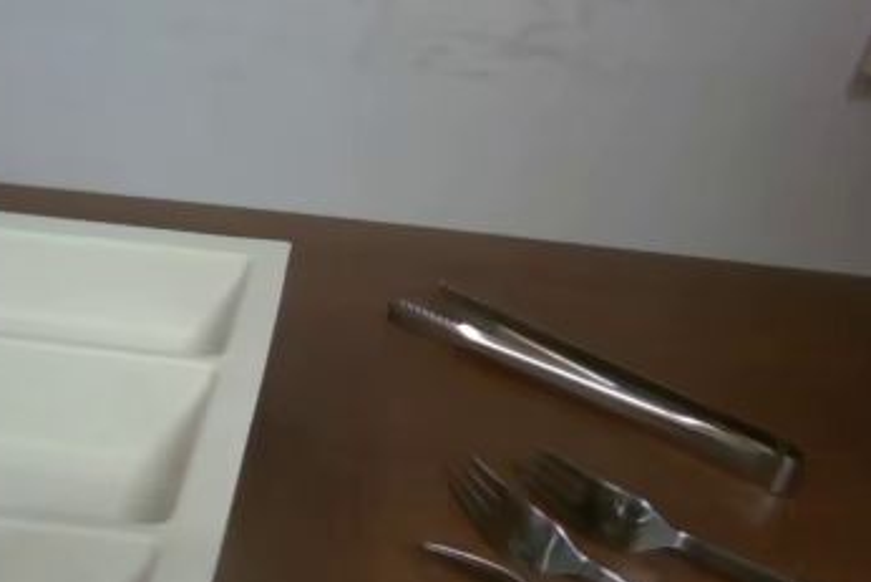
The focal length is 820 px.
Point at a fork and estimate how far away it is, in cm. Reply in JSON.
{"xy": [610, 515], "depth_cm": 34.4}
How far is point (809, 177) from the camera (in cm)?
58.0
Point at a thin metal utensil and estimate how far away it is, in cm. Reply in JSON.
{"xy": [487, 568], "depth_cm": 32.3}
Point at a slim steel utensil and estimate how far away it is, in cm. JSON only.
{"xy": [464, 321], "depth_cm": 47.7}
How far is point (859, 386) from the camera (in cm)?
47.4
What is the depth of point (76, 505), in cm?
33.0
